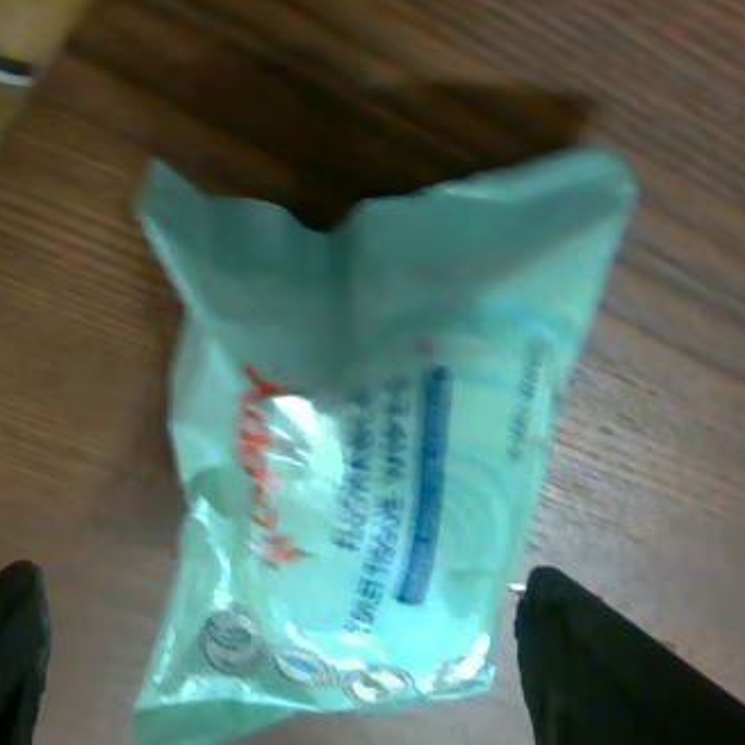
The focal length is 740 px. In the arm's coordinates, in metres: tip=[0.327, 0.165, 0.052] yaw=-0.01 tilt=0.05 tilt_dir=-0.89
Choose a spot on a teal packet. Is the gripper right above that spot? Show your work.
Teal packet: at (381, 347)
Where the gripper would land: (275, 494)
Offset right in the image ≈ 0.016 m
Offset up in the image ≈ 0.021 m
Image right, in the arm's axes = (cos(yaw), sin(yaw)) = (cos(-0.01), sin(-0.01)) = (1.000, -0.010)
Image up, in the arm's axes = (-sin(yaw), cos(yaw)) = (0.010, 1.000)
Move = offset right × image right + offset up × image up = 0.016 × (1.000, -0.010) + 0.021 × (0.010, 1.000) = (0.016, 0.021) m
Goal = tip + move = (0.327, 0.165) + (0.016, 0.021) = (0.343, 0.186) m
Length of the move = √(0.016² + 0.021²) = 0.026 m
Lined up (within 0.02 m)? 0.026 ≥ 0.02, so no
